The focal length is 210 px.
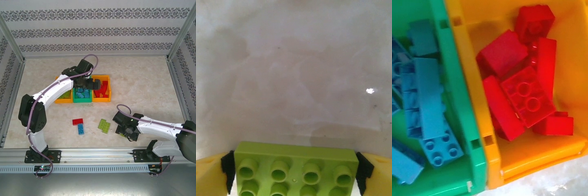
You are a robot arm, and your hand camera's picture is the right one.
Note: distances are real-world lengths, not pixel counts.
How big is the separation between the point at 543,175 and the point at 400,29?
0.220 m

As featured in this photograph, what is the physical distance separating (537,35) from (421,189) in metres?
0.191

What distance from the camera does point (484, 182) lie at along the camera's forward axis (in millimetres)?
183

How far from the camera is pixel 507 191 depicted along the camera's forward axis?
23.8cm

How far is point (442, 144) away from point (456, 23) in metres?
0.111

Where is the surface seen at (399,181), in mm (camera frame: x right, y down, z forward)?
(-81, 75, 186)

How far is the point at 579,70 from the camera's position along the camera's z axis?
0.201 metres

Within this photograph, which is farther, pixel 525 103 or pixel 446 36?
pixel 525 103

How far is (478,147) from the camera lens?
0.503 feet

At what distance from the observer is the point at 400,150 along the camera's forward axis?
7.40 inches

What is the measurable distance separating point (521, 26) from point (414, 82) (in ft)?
0.406

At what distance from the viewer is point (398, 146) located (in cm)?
19.4

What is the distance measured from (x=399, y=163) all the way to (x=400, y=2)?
13.1 centimetres

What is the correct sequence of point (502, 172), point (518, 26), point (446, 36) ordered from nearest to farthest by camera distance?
point (446, 36), point (502, 172), point (518, 26)

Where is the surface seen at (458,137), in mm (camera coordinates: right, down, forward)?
(-32, 40, 212)

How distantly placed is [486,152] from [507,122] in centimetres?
5.6

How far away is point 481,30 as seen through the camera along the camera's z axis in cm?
23.5

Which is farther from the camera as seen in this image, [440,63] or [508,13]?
[508,13]

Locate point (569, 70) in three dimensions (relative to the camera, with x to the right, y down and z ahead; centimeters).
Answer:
(8.1, -2.8, 21.6)

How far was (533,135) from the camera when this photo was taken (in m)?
0.234

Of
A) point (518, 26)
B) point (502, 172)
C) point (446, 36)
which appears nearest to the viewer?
point (446, 36)

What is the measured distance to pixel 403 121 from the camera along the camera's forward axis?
8.42 inches

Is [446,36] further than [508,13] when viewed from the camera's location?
No
